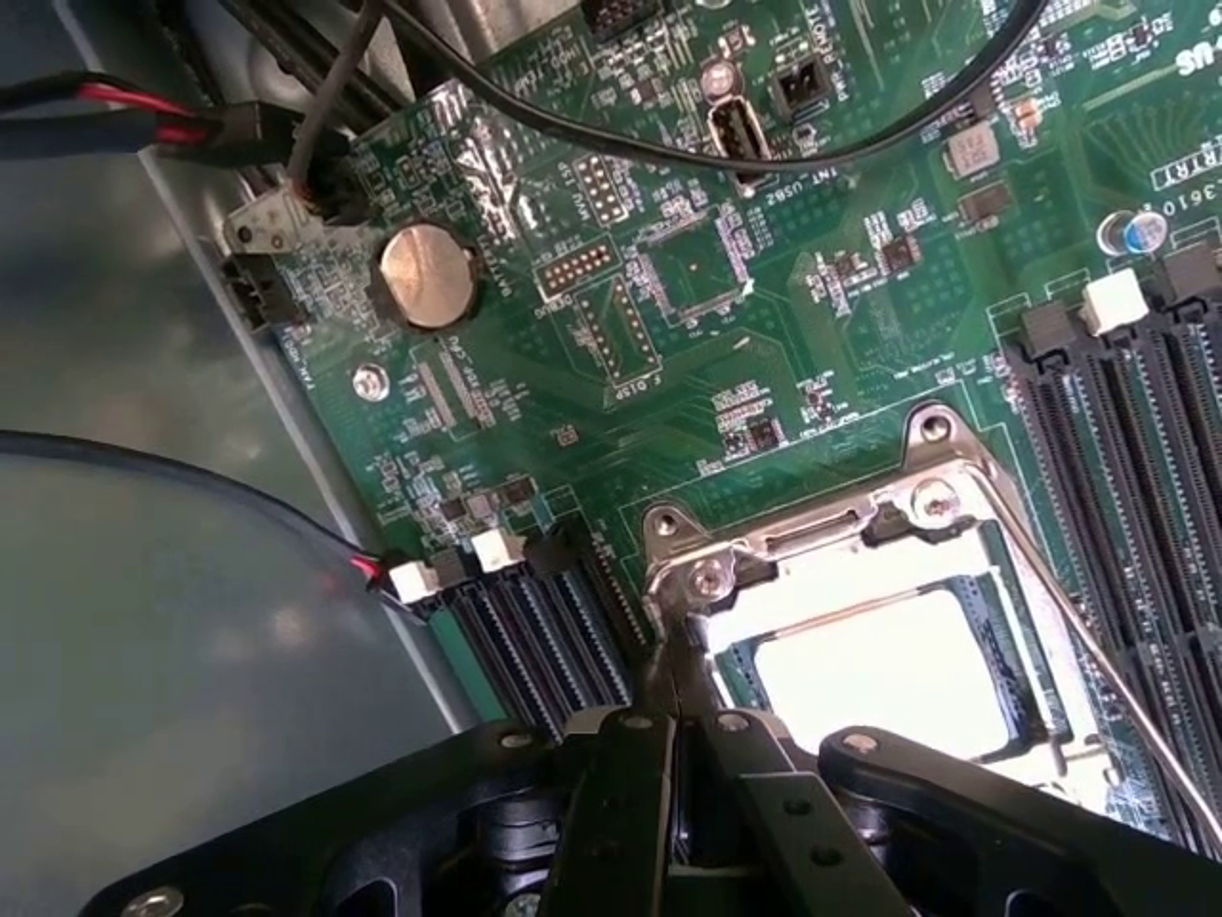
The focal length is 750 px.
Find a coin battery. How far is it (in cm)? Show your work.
Location: (422, 276)
Opposite edges: (407, 225), (455, 321)
Size in pixels = sqrt((455 - 407)**2 + (321 - 225)**2) = 107 px
Physical size ~ 2.1 cm
Distance = focal length * physical size / size in pixels = 750 * 2.1 / 107 = 14.7 cm
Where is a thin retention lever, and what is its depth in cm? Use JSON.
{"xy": [1106, 669], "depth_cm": 14.4}
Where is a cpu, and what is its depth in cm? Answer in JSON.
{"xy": [884, 673], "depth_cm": 15.2}
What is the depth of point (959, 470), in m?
0.14
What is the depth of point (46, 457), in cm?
11.1
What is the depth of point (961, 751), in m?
0.15
